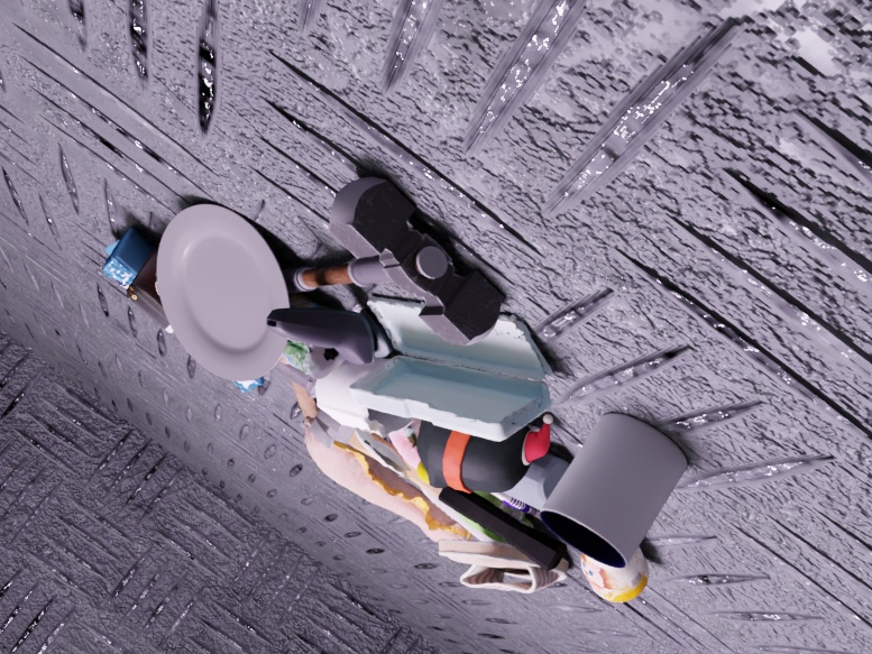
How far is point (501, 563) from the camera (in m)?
1.221
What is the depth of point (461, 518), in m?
1.306
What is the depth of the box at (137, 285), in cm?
126.7
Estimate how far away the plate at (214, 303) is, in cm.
101.4
